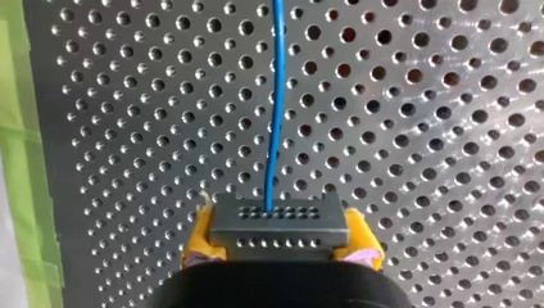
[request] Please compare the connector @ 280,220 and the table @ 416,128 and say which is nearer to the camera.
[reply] The connector.
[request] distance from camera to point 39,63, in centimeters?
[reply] About 27.0 centimeters.
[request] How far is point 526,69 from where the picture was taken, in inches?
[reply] About 8.4 inches.
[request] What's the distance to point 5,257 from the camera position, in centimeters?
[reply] About 36.1 centimeters.
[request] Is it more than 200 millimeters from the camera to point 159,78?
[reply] Yes.
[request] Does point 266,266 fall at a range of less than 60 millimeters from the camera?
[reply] No.
